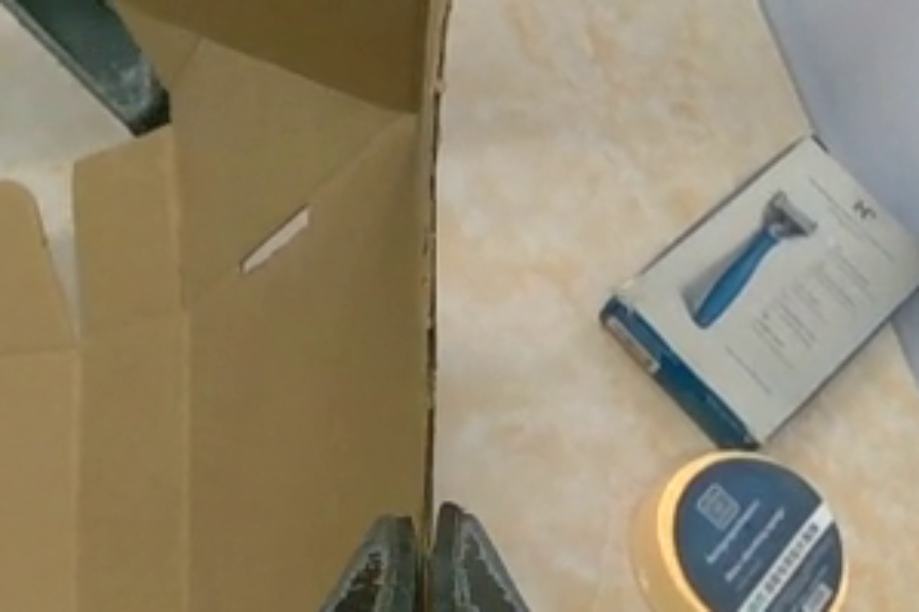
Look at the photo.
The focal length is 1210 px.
Moving the tape roll away from the photo's centre by pushing: which side is the pusher on, right or left?
[A] right [B] left
[B]
A horizontal line sweeps up the photo from the bottom edge. Which of the blue-grey packet @ 769,290 or the tape roll does it touch first?
[A] the blue-grey packet [B] the tape roll
[B]
Looking at this photo's reflection in a mirror, which side of the picture is the tape roll on, left or right?
[A] left [B] right
[A]
